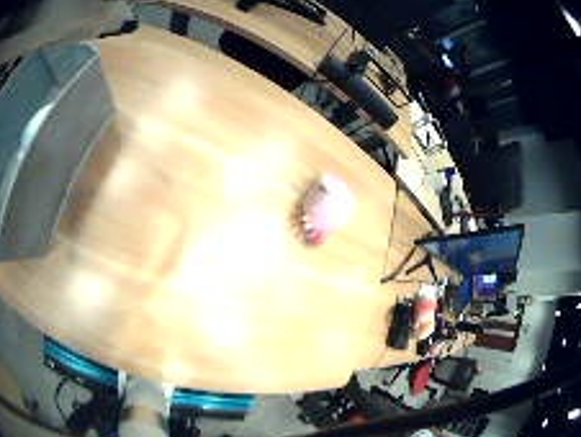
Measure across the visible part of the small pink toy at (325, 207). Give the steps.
Actual span ≈ 12.7 cm
Edge pixels: (304, 229), (346, 187)
Apparent span = √((346 - 304)² + (229 - 187)²) = 59 px
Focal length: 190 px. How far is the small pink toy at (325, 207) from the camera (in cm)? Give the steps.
Depth = focal length × actual span / apparent span = 190 × 12.7 / 59 = 40.9 cm
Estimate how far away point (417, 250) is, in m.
0.802
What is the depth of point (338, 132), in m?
0.537
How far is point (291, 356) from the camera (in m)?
0.408
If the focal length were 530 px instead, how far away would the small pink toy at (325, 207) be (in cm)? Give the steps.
Depth = focal length × actual span / apparent span = 530 × 12.7 / 59 = 114.1 cm
